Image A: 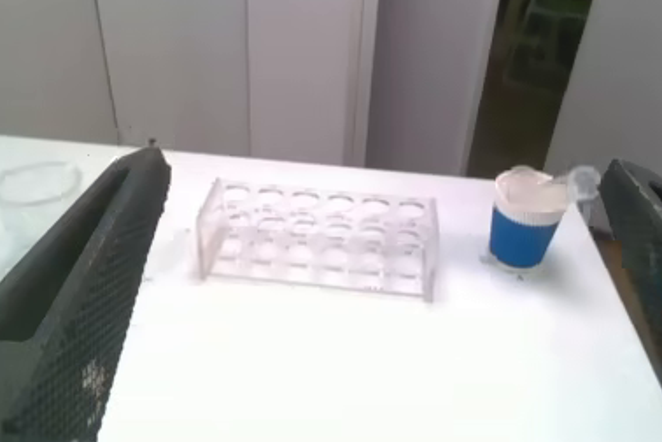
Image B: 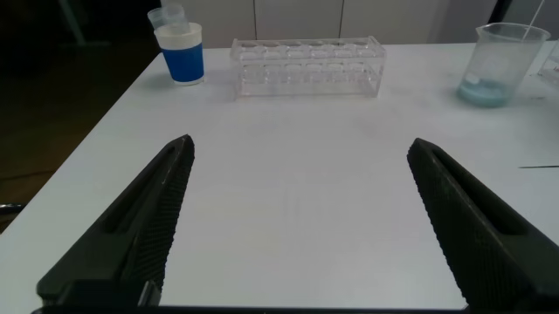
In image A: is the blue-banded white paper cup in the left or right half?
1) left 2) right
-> 2)
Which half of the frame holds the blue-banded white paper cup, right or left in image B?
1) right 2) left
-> 2)
